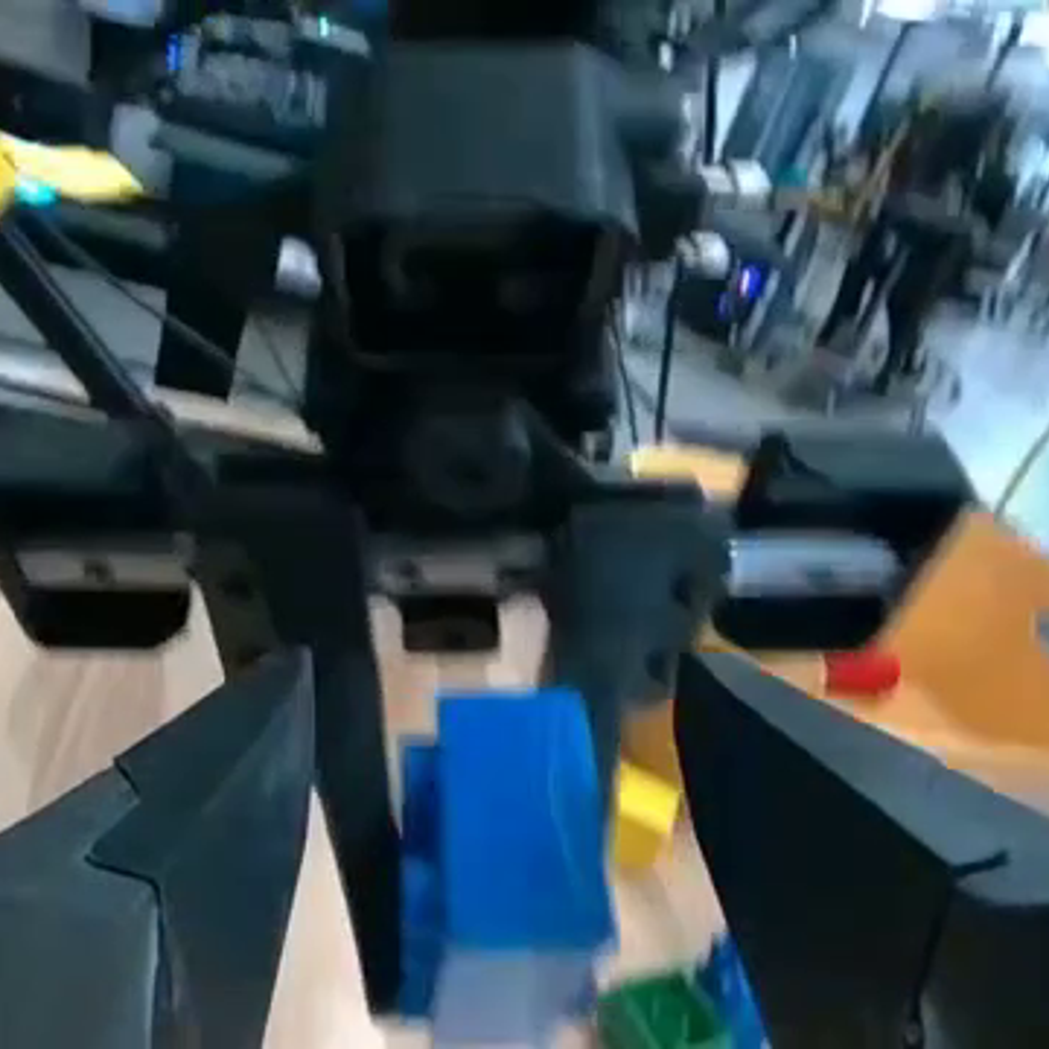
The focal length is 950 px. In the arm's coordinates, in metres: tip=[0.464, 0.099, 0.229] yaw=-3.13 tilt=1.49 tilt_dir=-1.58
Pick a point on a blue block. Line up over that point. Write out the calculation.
Blue block: at (505, 831)
Going straight down, the gripper lands at: (425, 885)
Offset right in the picture: about 0.009 m
Offset up in the picture: about 0.005 m
Picture right, in the arm's axes = (cos(yaw), sin(yaw)) = (cos(-3.13), sin(-3.13)) = (-1.000, -0.012)
Picture up, in the arm's axes = (-sin(yaw), cos(yaw)) = (0.012, -1.000)
Move = offset right * picture right + offset up * picture up = 0.009 * (-1.000, -0.012) + 0.005 * (0.012, -1.000) = (-0.009, -0.005) m
New position = tip + move = (0.464, 0.099) + (-0.009, -0.005) = (0.455, 0.094) m
Distance to move = sqrt((-0.009)^2 + (-0.005)^2) = 0.010 m
Lined up already (within 0.02 m)? 0.010 < 0.02, so yes
